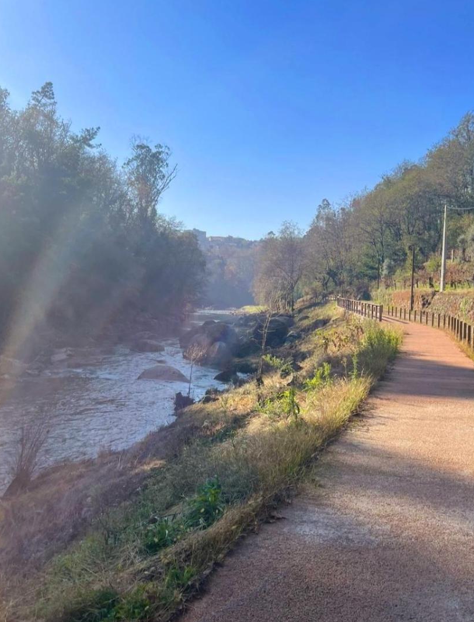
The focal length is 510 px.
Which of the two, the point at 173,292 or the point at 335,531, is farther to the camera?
the point at 173,292

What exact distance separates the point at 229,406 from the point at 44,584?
8468 millimetres

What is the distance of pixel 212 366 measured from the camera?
2847 centimetres

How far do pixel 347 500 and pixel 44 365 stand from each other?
24.9 metres

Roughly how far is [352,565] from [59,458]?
10.3 meters

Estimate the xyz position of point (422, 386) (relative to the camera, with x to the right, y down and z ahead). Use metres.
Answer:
(3.78, 1.54, 10.48)

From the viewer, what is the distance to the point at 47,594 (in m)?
3.27

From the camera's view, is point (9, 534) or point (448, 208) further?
point (448, 208)

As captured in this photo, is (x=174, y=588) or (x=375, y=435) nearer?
(x=174, y=588)

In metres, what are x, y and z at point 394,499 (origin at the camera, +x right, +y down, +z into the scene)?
(1.40, 1.67, 4.57)

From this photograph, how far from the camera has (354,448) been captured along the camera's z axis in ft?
20.3

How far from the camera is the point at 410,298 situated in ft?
141

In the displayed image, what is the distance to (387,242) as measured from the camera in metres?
59.3

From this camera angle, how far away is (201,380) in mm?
23204

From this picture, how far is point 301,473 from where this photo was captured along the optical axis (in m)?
5.09

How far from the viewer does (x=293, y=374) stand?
1362cm

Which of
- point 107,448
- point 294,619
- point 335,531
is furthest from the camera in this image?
point 107,448

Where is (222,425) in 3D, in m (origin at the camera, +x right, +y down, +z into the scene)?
(-0.29, 2.33, 10.50)

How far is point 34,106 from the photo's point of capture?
132 feet

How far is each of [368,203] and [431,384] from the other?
53161 millimetres

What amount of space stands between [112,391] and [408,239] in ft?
146

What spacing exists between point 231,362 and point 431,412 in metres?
20.0

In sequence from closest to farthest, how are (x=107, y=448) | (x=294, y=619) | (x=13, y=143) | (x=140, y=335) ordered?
1. (x=294, y=619)
2. (x=107, y=448)
3. (x=13, y=143)
4. (x=140, y=335)
